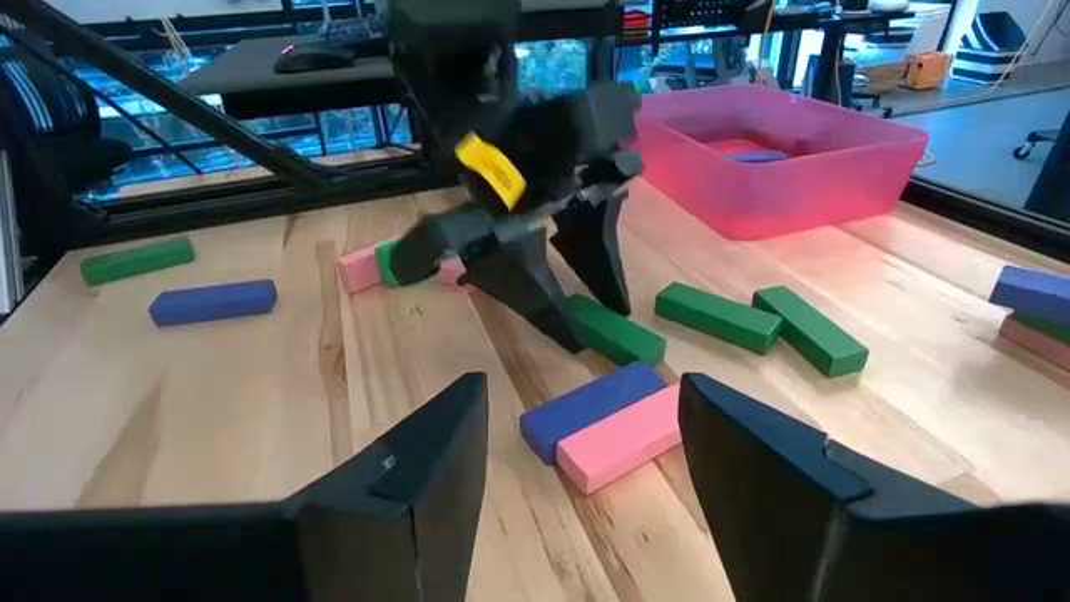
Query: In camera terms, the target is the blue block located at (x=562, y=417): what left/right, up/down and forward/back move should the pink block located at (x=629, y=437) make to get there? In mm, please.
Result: left: 30 mm, then up: 7 mm, then forward: 11 mm
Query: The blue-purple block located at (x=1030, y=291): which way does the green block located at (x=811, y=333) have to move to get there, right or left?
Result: right
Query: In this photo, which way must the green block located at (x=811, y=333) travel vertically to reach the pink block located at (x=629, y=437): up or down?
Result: down
